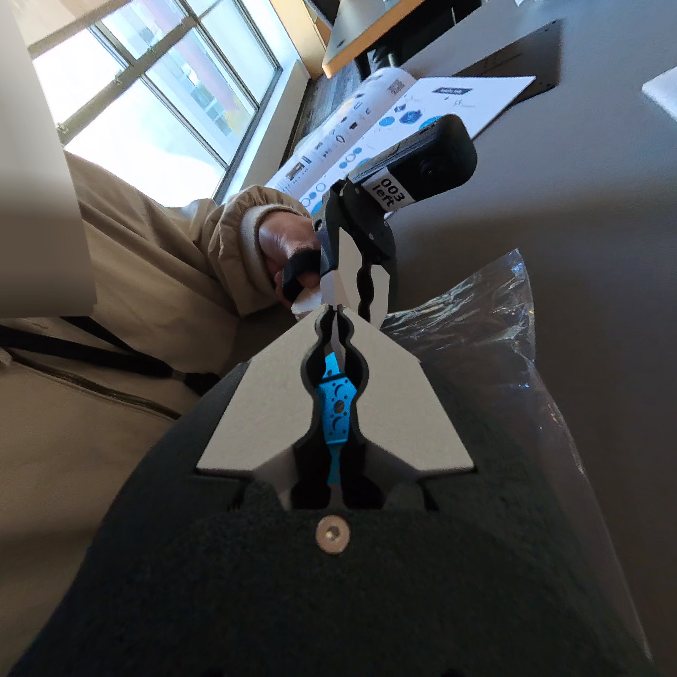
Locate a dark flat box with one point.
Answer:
[520, 55]

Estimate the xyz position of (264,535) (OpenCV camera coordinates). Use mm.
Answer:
(-13, 34, 49)

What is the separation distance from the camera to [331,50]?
85.0cm

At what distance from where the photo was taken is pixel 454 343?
0.20 meters

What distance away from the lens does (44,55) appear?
5.246ft

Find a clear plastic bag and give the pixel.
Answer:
(476, 329)

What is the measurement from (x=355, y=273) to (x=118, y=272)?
25.2cm

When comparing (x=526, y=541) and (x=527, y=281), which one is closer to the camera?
(x=526, y=541)

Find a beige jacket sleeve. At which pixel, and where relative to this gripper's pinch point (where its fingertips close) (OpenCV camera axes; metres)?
(165, 256), offset (-0.205, -0.082, 0.186)

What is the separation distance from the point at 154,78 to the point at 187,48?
701 mm

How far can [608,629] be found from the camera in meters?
0.04

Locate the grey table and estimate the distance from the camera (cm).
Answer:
[549,219], 21.2 cm

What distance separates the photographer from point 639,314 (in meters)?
0.16

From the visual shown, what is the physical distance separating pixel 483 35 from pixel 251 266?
18.08 inches

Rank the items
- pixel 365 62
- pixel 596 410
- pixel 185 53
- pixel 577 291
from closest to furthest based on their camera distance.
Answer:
pixel 596 410 < pixel 577 291 < pixel 365 62 < pixel 185 53

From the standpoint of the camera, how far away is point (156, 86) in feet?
7.07

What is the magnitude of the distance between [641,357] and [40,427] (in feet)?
1.28

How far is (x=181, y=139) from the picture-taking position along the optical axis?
2.28m

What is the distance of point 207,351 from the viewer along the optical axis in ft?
1.13

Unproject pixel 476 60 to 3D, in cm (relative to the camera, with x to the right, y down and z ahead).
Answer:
(18.1, -36.3, 37.1)

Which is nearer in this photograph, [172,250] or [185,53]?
[172,250]
